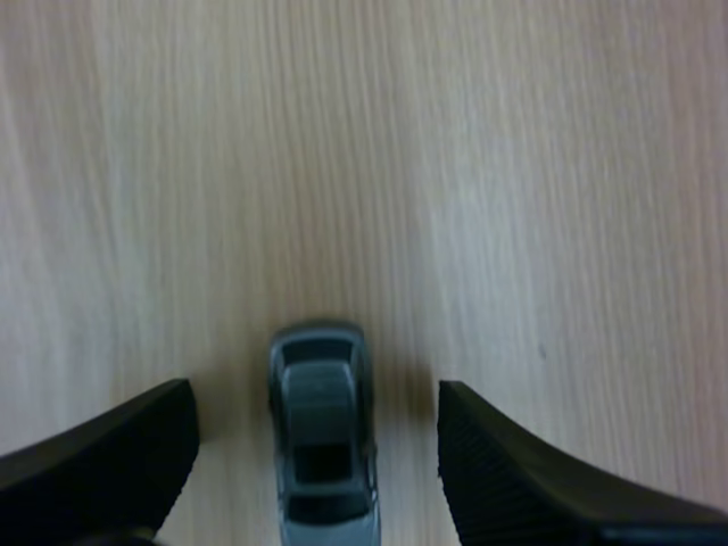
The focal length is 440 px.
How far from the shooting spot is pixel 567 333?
0.128 m

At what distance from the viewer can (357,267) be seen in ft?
0.390

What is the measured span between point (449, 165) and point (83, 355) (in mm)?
108

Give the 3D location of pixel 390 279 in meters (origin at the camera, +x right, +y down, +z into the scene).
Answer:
(0.006, 0.000, 0.120)

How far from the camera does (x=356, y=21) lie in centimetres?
11.5

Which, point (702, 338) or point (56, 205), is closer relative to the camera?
point (56, 205)

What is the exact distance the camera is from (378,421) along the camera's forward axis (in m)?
0.122

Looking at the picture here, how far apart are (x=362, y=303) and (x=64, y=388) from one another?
7.9 centimetres

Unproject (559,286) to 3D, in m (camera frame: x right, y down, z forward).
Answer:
(0.055, 0.002, 0.127)

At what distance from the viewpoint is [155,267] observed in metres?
0.112

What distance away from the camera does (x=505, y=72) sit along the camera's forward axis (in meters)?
0.121

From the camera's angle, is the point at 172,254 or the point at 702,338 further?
the point at 702,338

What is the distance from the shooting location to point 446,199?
121 mm

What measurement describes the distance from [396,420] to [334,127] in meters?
0.081

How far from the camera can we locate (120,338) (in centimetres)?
11.2

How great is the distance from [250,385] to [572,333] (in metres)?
0.093

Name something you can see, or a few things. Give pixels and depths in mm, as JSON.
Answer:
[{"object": "small grey toy car", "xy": [323, 449], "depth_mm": 98}]
